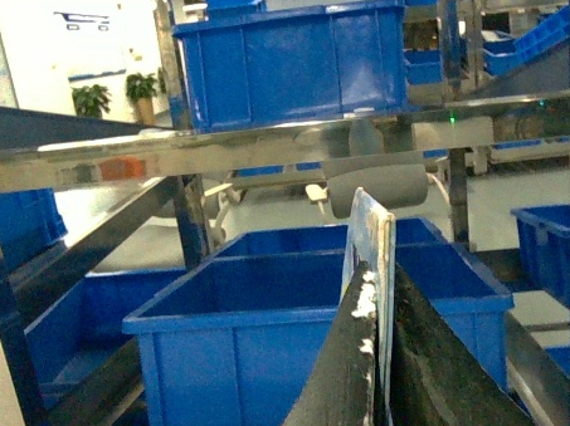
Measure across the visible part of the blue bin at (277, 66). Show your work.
True span ≈ 32.1 cm
Endpoints: (188, 77), (401, 53)
Span in pixels = √((401 - 188)² + (77 - 53)²) = 214 px
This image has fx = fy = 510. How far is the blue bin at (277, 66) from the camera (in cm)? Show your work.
Distance = focal length · true span / span in pixels = 510 · 32.1 / 214 = 76.5 cm
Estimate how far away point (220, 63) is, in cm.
76.9
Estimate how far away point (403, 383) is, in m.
0.082
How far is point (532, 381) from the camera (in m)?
0.738
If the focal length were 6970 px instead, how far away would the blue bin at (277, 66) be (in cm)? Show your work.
Distance = focal length · true span / span in pixels = 6970 · 32.1 / 214 = 1045.5 cm
